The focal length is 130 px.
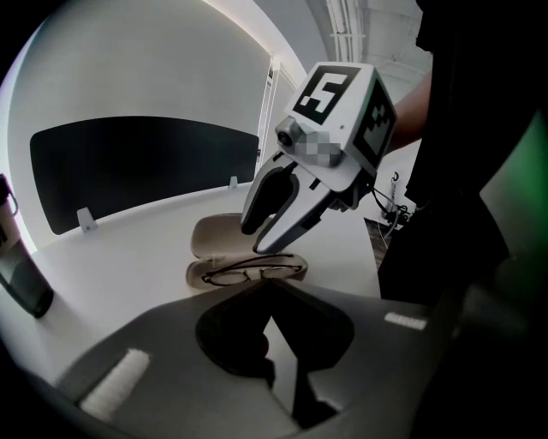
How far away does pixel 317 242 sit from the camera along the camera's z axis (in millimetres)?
302

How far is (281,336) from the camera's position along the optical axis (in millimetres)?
117

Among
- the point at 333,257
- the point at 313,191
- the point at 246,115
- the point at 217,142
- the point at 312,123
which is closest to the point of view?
the point at 312,123

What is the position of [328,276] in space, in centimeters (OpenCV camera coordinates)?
(9.9, 10.7, 21.0)

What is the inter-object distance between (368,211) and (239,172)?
10.046 feet

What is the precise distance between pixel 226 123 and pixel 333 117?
769 mm

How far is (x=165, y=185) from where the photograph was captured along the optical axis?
31.9 centimetres

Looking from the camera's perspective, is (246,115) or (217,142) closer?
(217,142)

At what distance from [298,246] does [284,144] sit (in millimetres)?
213

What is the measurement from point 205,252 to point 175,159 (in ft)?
1.056

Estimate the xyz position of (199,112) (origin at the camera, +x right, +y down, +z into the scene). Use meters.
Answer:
(-0.341, -0.483, 0.451)

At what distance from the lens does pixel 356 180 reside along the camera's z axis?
0.091 m

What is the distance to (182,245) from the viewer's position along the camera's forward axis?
0.703ft

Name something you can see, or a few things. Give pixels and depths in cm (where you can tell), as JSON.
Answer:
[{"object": "glasses", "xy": [229, 278]}, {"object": "case", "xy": [217, 236], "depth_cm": 20.0}]

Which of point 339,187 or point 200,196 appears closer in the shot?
point 339,187

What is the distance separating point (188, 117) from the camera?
0.422 meters

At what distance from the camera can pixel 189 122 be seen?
296 millimetres

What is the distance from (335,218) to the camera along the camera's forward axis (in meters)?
0.463
